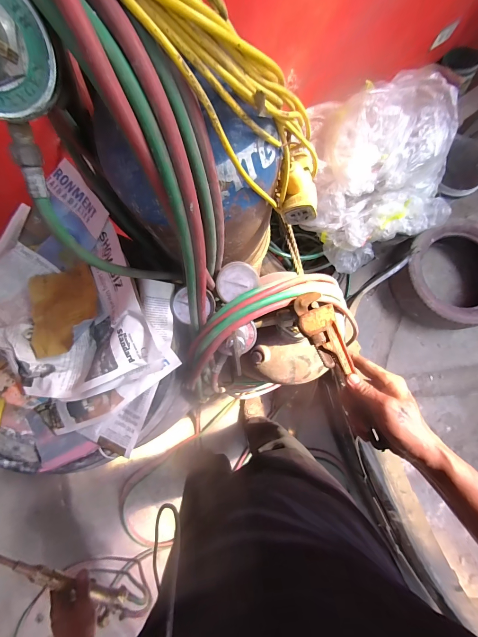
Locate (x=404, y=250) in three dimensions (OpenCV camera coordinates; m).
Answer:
(0.807, -0.331, 1.349)

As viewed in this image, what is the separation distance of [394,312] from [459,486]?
3.954ft

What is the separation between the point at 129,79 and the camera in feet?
0.589

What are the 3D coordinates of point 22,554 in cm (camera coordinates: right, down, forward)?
(-106.6, 116.4, 136.4)

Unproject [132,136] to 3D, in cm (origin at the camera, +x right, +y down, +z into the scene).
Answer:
(-7.6, -13.0, 19.7)

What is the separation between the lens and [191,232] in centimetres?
27.2

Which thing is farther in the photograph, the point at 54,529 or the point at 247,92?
the point at 54,529

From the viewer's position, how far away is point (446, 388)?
1.383 m

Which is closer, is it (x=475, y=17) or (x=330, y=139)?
(x=330, y=139)

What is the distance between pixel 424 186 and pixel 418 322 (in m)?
0.602

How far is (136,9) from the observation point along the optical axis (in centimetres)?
16.8

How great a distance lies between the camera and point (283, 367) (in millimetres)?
547

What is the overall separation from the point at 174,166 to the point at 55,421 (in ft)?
1.445

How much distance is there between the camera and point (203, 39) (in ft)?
0.622

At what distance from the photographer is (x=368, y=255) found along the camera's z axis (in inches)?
48.07

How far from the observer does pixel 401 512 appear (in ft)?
3.185

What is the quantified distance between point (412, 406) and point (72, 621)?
2.197 feet

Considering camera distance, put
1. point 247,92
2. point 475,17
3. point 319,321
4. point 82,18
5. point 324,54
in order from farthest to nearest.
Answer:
point 475,17 > point 324,54 > point 319,321 > point 247,92 > point 82,18

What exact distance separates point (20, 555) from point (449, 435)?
2192 millimetres

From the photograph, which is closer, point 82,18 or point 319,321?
point 82,18

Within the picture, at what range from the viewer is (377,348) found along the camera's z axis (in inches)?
53.97

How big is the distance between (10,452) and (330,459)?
4.010 feet

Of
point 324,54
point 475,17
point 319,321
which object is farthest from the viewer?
point 475,17
